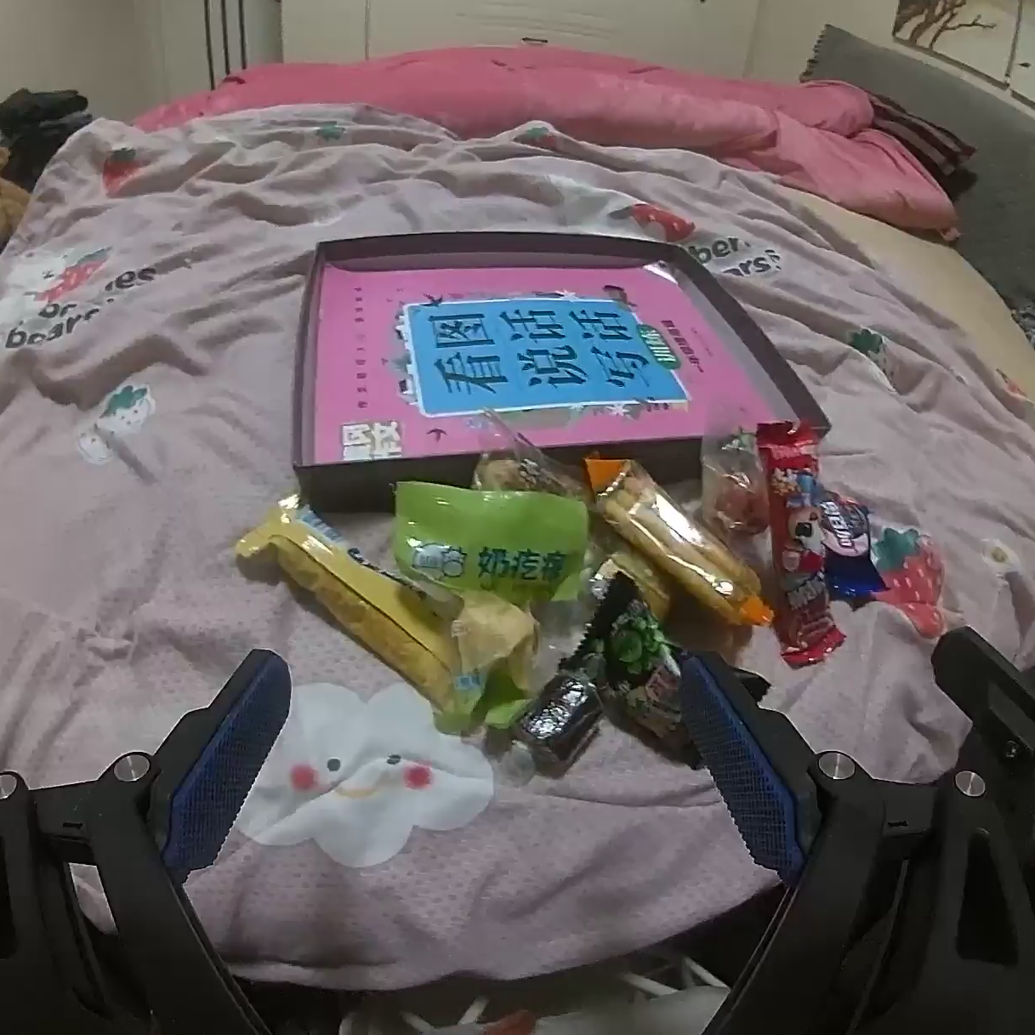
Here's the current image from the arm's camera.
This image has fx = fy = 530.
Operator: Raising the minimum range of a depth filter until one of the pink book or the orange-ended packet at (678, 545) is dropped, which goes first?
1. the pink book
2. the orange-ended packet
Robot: 2
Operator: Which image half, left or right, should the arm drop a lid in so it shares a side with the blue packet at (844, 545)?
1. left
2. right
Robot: 2
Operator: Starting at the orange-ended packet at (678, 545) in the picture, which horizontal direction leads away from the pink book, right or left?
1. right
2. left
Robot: 1
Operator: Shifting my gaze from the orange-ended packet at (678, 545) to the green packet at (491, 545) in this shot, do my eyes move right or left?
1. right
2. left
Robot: 2
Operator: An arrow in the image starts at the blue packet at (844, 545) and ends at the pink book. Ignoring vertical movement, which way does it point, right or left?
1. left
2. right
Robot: 1
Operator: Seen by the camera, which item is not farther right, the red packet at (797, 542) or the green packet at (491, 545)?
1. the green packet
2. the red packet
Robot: 1
